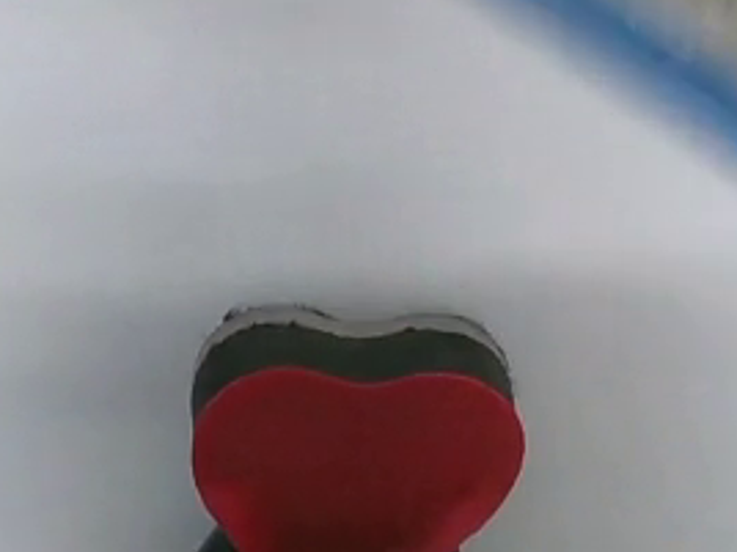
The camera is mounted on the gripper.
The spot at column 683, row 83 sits 32 cm from the camera.
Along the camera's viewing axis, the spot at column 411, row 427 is 12 cm out.
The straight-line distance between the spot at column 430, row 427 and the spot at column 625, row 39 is 22 cm.
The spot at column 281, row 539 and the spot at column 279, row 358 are 2 cm apart.
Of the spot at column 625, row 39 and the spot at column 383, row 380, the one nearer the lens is the spot at column 383, row 380.
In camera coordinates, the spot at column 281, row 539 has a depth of 12 cm.
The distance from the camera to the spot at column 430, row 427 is 12 cm.
